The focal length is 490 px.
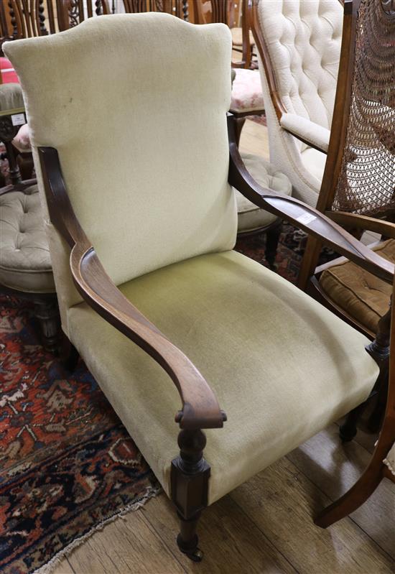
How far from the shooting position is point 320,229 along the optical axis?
1008mm

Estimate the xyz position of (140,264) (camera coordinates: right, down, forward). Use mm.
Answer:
(-120, -47, 1037)

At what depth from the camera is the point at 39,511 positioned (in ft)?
3.35

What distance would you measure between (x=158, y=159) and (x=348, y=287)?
54 cm

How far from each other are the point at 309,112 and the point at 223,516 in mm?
1387

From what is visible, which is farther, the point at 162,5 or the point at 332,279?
the point at 162,5

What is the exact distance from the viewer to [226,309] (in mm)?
991

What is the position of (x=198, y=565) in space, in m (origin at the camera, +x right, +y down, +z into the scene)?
(0.00, 0.54, 0.96)

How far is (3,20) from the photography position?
2.32 m

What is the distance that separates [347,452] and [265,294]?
0.46m

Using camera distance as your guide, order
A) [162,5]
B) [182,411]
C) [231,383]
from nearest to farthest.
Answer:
[182,411] → [231,383] → [162,5]

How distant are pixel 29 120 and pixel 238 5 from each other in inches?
159

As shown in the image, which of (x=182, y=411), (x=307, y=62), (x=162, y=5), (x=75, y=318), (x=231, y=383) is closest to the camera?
(x=182, y=411)

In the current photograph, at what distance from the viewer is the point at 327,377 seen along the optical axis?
2.93 feet

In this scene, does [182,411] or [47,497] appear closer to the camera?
[182,411]

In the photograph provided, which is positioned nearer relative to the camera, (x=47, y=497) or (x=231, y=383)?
(x=231, y=383)

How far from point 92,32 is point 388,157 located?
2.71 ft

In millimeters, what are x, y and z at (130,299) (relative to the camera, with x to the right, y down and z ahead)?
(-137, 26, 1007)

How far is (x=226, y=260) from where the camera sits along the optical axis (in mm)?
1150

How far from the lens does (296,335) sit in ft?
3.10

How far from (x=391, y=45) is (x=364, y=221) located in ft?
1.50

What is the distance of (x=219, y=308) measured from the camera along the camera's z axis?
3.25 ft

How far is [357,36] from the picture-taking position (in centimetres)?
107
